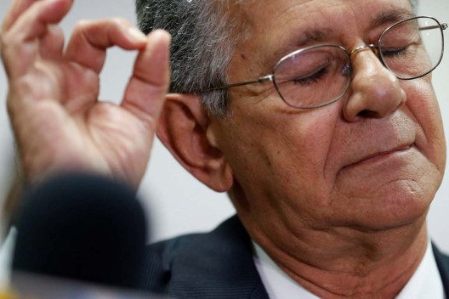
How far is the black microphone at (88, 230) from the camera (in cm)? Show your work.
Edges: (15, 227), (147, 228)
Real size parallel to the image plane: about 7.0 cm
Size in pixels = sqrt((147 - 15)^2 + (228 - 227)^2) = 132 px
Focal length: about 3140 px
Distance from the camera = focal length * real size / size in pixels = 3140 * 7.0 / 132 = 166.5 cm
